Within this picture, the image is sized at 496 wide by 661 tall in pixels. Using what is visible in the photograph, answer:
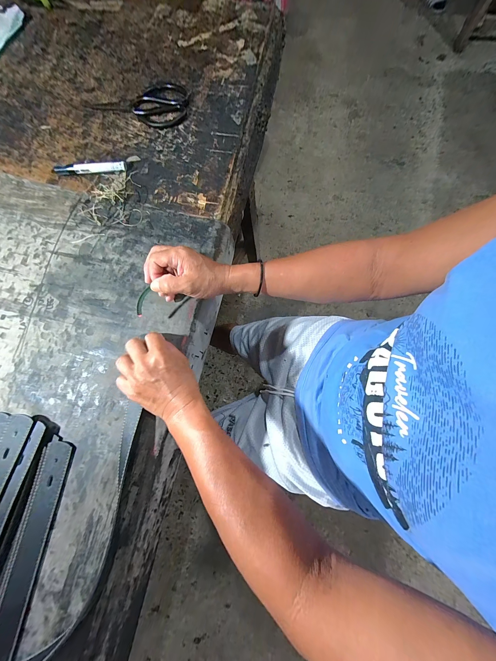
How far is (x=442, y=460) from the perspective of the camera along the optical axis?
18.8 cm

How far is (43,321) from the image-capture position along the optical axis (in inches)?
15.88

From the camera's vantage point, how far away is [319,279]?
13.87 inches

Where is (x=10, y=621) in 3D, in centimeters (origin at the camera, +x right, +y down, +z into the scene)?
(-29.0, 35.6, 30.0)

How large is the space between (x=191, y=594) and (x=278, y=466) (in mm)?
911

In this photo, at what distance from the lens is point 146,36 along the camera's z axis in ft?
1.828

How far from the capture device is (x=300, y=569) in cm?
20.9

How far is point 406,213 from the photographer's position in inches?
51.46

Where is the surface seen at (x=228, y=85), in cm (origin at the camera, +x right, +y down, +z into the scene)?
(-3.9, -50.6, 50.8)

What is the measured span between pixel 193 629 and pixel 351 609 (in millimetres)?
1175

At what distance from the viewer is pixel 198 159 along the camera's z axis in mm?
470

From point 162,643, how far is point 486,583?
1.284m

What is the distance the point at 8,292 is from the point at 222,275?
1.229ft

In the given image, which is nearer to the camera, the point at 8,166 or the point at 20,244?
the point at 20,244

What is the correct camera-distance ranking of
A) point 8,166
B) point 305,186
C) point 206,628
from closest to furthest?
1. point 8,166
2. point 206,628
3. point 305,186

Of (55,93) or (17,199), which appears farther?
(55,93)

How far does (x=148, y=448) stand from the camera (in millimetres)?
348

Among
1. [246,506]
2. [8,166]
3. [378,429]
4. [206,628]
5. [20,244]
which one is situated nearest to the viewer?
[246,506]

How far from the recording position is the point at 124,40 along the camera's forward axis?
55.4 cm

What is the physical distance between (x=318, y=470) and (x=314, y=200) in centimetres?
135.9

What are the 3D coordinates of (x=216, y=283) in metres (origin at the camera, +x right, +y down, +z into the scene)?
(-0.046, -0.067, 0.354)

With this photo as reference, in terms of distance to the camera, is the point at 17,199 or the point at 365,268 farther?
the point at 17,199
